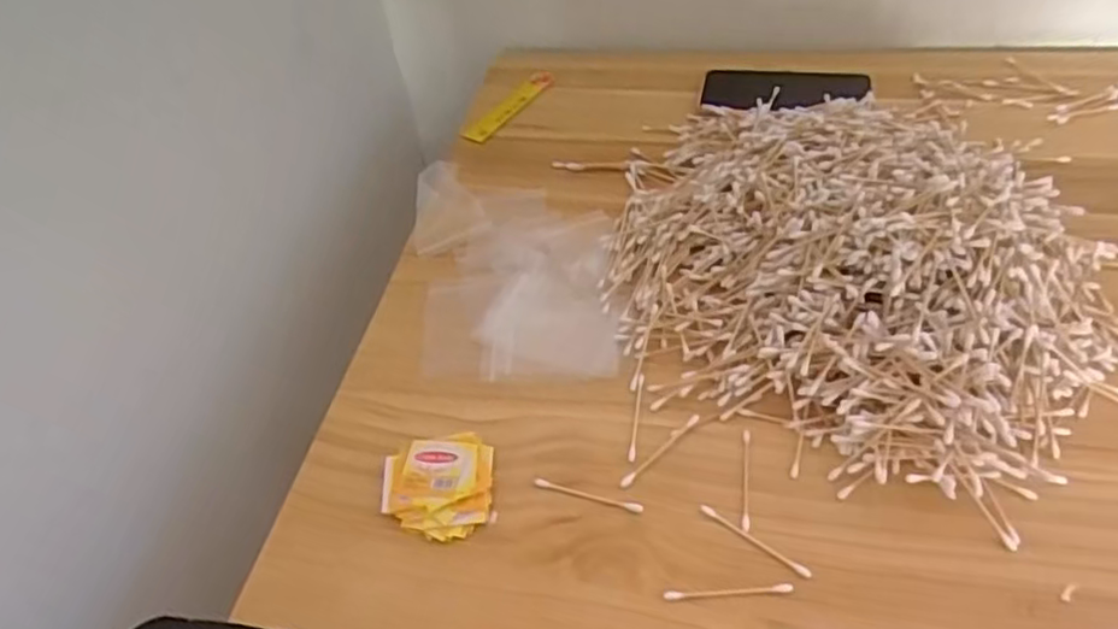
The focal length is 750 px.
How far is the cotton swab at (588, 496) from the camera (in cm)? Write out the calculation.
Edge pixels: (533, 481), (643, 510)
Actual size ~ 7.2 cm
Size in pixels = sqrt((643 - 533)**2 + (510 - 481)**2) = 114 px
Distance = focal length * actual size / size in pixels = 750 * 7.2 / 114 = 47.4 cm
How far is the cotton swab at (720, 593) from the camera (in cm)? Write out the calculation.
Edge pixels: (662, 596), (794, 588)
Actual size ~ 7.5 cm
Size in pixels = sqrt((794 - 662)**2 + (596 - 588)**2) = 132 px
Distance = focal length * actual size / size in pixels = 750 * 7.5 / 132 = 42.6 cm
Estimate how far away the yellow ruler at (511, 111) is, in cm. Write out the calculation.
Edge pixels: (468, 140), (550, 75)
Actual size ~ 11.2 cm
Size in pixels = sqrt((550 - 468)**2 + (140 - 75)**2) = 105 px
Distance = focal length * actual size / size in pixels = 750 * 11.2 / 105 = 80.0 cm
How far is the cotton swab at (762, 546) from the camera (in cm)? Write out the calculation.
Edge pixels: (700, 505), (811, 577)
Actual size ~ 7.9 cm
Size in pixels = sqrt((811 - 700)**2 + (577 - 505)**2) = 132 px
Distance = focal length * actual size / size in pixels = 750 * 7.9 / 132 = 44.9 cm
